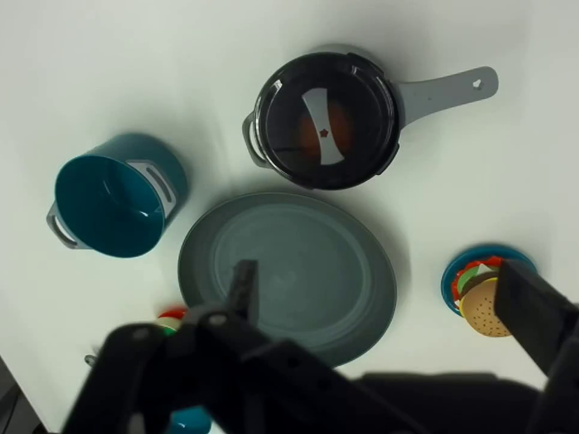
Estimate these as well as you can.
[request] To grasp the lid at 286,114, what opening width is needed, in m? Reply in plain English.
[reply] The lid at 286,114 is approximately 0.110 metres in width.
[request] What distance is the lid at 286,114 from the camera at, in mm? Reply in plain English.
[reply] Measured from the camera, the lid at 286,114 is 345 millimetres away.
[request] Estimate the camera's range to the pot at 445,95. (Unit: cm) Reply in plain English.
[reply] The pot at 445,95 lies at roughly 33.6 centimetres from the camera.
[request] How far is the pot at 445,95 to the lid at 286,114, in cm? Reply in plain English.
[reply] distance from the pot at 445,95 to the lid at 286,114 is roughly 12.2 centimetres
